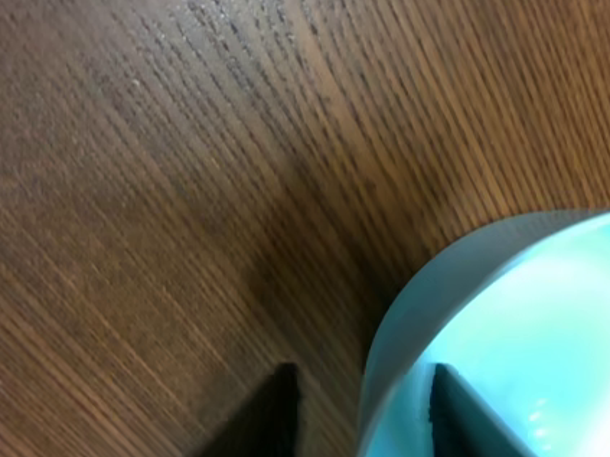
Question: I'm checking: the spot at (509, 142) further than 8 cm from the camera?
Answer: yep

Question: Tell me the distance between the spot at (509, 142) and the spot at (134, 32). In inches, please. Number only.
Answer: 3.8

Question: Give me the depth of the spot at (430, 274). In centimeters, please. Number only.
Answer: 11.9

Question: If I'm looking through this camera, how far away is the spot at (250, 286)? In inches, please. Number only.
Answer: 4.9

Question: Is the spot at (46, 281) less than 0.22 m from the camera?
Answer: yep

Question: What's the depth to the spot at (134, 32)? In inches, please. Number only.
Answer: 4.4

